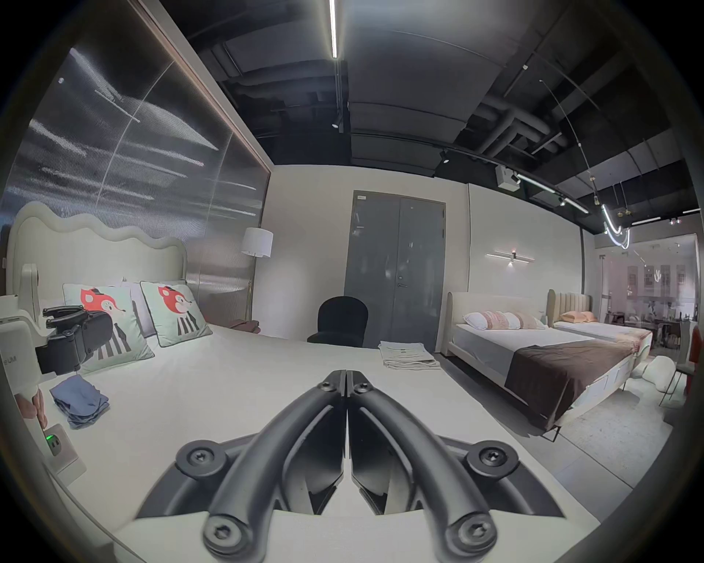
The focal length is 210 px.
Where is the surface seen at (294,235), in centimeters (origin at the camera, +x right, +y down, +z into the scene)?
(-82.8, -68.1, 286.3)

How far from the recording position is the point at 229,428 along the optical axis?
39.7cm

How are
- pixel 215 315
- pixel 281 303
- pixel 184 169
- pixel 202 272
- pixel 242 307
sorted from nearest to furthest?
pixel 184 169, pixel 202 272, pixel 215 315, pixel 242 307, pixel 281 303

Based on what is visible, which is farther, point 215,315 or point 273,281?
point 273,281

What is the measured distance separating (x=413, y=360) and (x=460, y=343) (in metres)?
1.72

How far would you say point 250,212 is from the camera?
8.375 ft

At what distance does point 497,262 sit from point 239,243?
12.505 ft

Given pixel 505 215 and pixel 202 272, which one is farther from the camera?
pixel 505 215

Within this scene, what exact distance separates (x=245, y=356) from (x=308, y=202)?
251.0 cm

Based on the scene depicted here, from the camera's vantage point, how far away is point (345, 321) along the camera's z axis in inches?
76.48

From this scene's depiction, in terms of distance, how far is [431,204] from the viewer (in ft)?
9.50

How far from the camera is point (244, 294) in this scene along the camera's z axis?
2.59 meters

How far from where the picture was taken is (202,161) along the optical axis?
4.607 ft

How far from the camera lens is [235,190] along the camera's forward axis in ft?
6.90

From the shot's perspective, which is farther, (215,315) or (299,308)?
(299,308)

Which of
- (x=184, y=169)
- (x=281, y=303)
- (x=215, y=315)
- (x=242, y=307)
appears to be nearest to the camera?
(x=184, y=169)

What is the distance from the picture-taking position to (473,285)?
2.84 m

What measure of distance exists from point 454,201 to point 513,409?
2.93 m

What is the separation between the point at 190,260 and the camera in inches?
59.76

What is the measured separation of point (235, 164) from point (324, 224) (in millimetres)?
1467

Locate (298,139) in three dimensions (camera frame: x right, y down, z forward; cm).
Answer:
(-90.7, -242.5, 290.7)

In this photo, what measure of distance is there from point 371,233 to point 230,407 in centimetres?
270.6

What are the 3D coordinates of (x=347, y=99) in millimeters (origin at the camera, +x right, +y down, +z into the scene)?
(-43, -1863, 1587)
